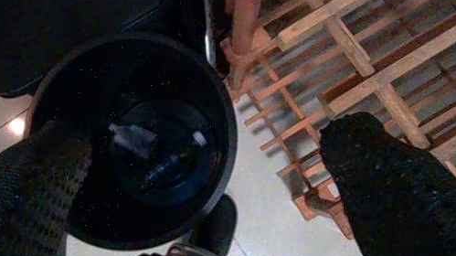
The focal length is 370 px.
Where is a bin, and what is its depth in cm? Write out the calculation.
Position in the image: (228, 116)
Endpoints: (95, 40), (180, 236)
Apparent span = √((180 − 95)² + (236 − 40)²) = 214 px
Actual span ≈ 22.9 cm
Distance = focal length × actual span / apparent span = 370 × 22.9 / 214 = 39.6 cm
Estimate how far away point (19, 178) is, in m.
0.070
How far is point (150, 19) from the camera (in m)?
0.433
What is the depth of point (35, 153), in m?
0.080
